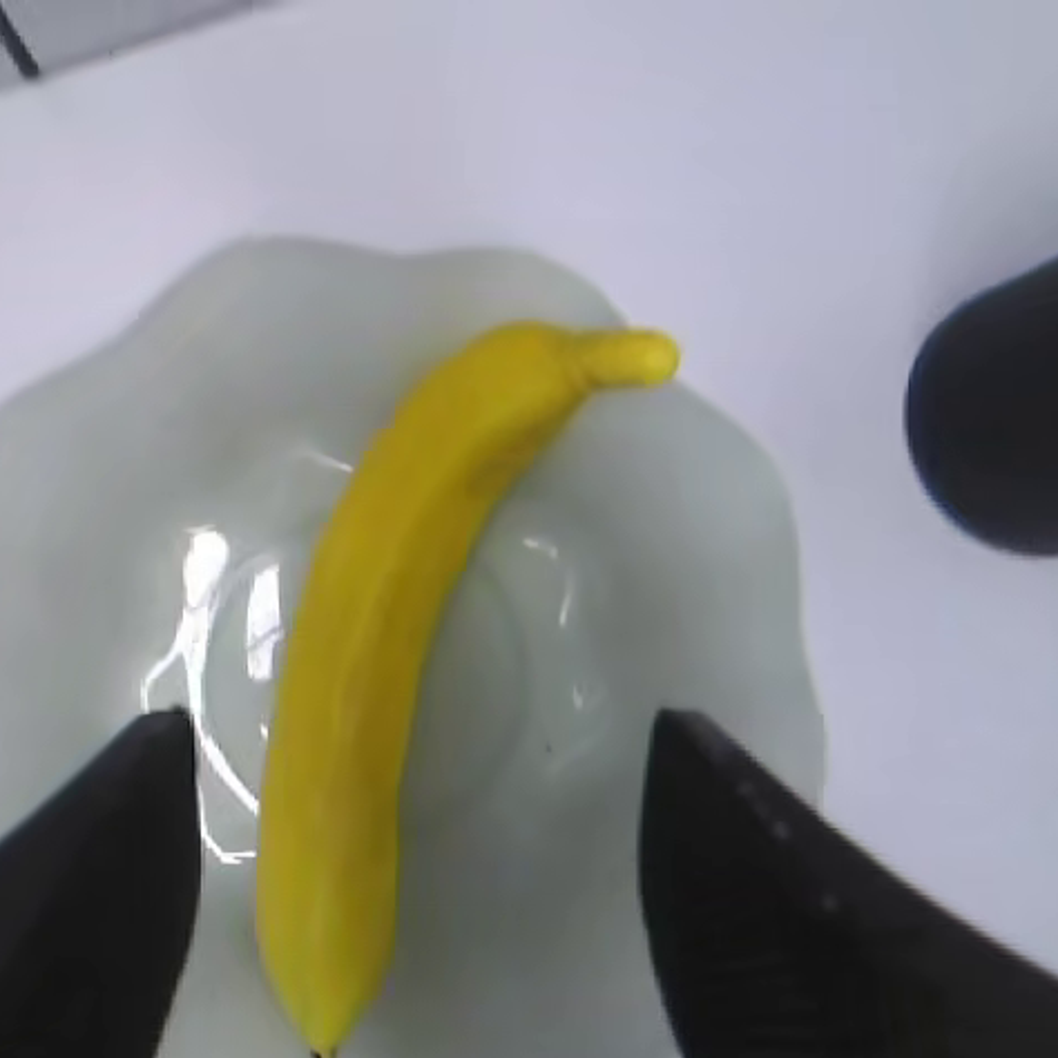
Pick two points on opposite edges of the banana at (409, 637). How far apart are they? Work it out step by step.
Real span ≈ 17.8 cm
Edge pixels: (261, 946), (560, 327)
Span in pixels = √((560 − 261)² + (946 − 327)²) = 687 px
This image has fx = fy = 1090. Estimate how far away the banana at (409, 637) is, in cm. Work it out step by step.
Distance from the camera = focal length × real span ÷ span in pixels = 1090 × 17.8 ÷ 687 = 28.2 cm
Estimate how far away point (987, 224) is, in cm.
33.9
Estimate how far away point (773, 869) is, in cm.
8.5
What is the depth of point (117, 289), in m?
0.327
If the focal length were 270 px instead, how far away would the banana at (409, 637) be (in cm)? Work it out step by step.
Distance from the camera = focal length × real span ÷ span in pixels = 270 × 17.8 ÷ 687 = 7.0 cm
